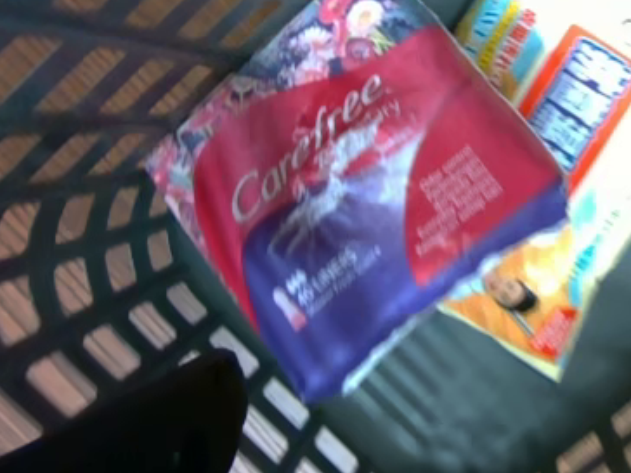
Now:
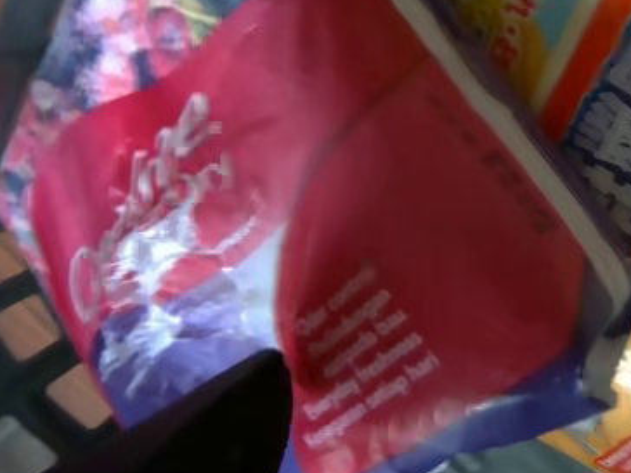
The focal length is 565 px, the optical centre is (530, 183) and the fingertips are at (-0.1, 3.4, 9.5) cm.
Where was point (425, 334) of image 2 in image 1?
[495, 175]
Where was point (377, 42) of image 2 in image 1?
[465, 61]
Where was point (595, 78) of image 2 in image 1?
[542, 96]
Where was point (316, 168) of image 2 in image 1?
[445, 106]
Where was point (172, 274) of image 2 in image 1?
[355, 160]
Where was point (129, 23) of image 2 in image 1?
[331, 44]
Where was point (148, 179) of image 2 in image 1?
[334, 119]
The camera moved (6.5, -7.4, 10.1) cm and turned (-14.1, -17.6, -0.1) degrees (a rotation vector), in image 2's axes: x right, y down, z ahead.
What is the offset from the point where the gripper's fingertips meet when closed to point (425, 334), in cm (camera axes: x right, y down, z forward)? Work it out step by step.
In image 1: (495, 175)
Lens distortion: small
Corrected for the turn = (495, 175) rotated by (14.1, 17.6, 0.1) degrees = (674, 29)
Disparity in y = 29 − 334 = -305 px
Pixels from centre = 29 − 183 = -154 px
Depth = (focal length × move down − pixels from centre × move ahead) / disparity = (565 × (-7.4) − (-154) × 10.1) / (-305) = (-4181 − (-1555.4)) / (-305) = -2625.6 / (-305) = 8.6 cm
Right of the camera = (x − centre x) × depth / focal length = (425 − 530) × 8.6 / 565 = -1.6 cm
Down from the camera = (y − centre y) × depth / focal length = (334 − 183) × 8.6 / 565 = 2.3 cm
From the fingertips = (right, down, depth) − fingertips = (-1.6, 2.3, 8.6) − (-0.1, 3.4, 9.5) = (-1.5, -1.1, -0.9) cm
Between the fingers? maybe
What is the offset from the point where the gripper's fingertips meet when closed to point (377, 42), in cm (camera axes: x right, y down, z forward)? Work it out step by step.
In image 1: (465, 61)
Lens distortion: small
Corrected for the turn = (465, 61) rotated by (14.1, 17.6, 0.1) degrees = (644, -100)
Disparity in x = 644 − 377 = 267 px
Pixels from centre = 644 − 530 = 114 px
Depth = (focal length × move right − pixels from centre × move ahead) / disparity = (565 × 6.5 − 114 × 10.1) / 267 = (3672.5 − 1151.4) / 267 = 2521.1 / 267 = 9.4 cm
Right of the camera = (x − centre x) × depth / focal length = (377 − 530) × 9.4 / 565 = -2.5 cm
Down from the camera = (y − centre y) × depth / focal length = (42 − 183) × 9.4 / 565 = -2.3 cm
From the fingertips = (right, down, depth) − fingertips = (-2.5, -2.3, 9.4) − (-0.1, 3.4, 9.5) = (-2.4, -5.7, -0.1) cm
Between the fingers? no
